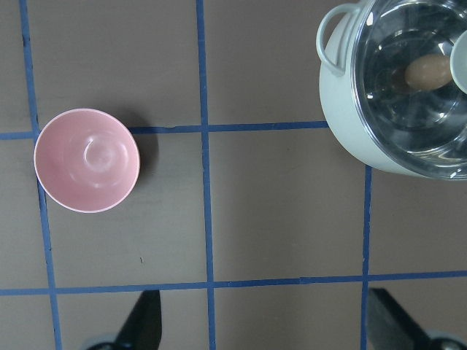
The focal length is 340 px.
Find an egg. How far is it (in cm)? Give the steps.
Pixel: (428, 73)
Edges: (425, 55), (430, 90)
Size in pixels = √((430 - 425)² + (90 - 55)²) = 35 px
Physical size ≈ 4.3 cm
Depth = focal length · physical size / size in pixels = 340 · 4.3 / 35 = 41.8 cm
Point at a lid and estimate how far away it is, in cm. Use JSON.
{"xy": [417, 125], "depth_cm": 45.0}
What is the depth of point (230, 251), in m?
0.508
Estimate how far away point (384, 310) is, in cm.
12.7
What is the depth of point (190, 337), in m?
0.525
